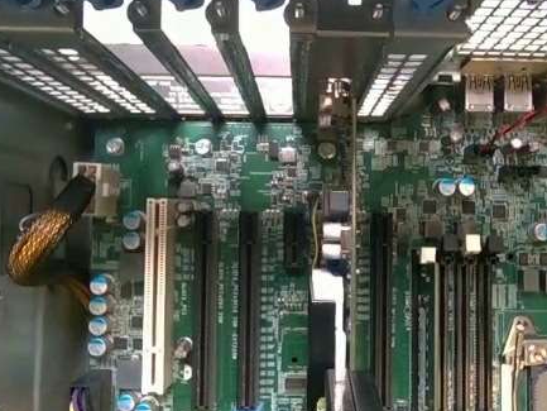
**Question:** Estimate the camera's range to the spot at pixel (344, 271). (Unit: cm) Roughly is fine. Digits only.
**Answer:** 18

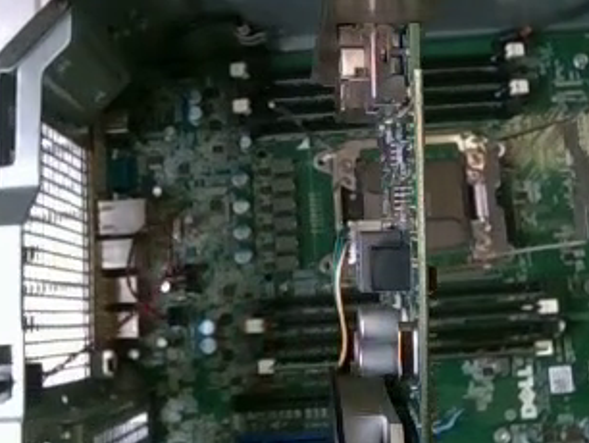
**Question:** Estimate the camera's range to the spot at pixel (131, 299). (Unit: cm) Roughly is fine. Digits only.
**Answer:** 39

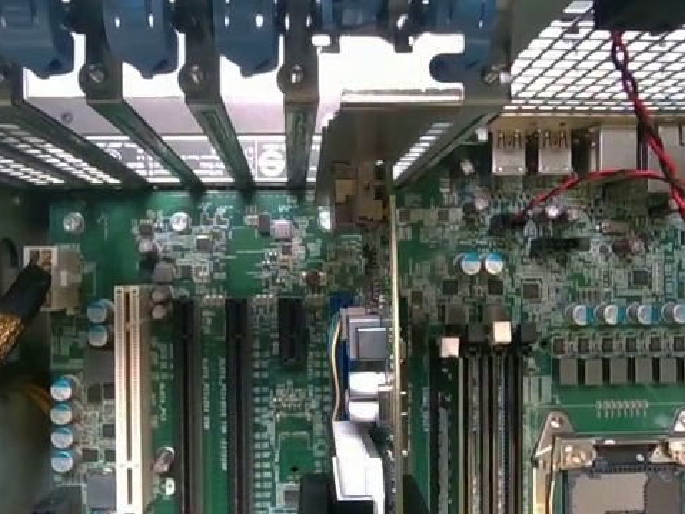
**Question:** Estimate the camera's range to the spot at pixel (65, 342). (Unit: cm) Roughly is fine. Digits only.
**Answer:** 22

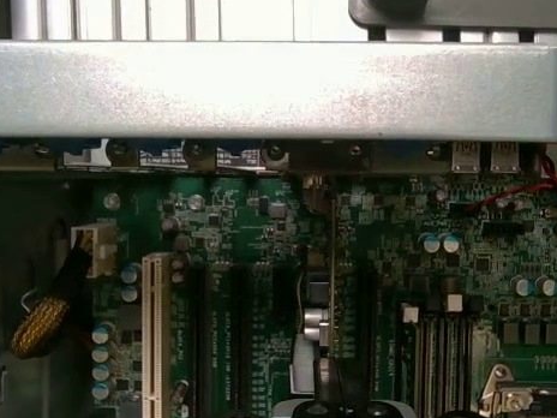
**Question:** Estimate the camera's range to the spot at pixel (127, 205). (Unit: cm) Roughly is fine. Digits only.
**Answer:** 24

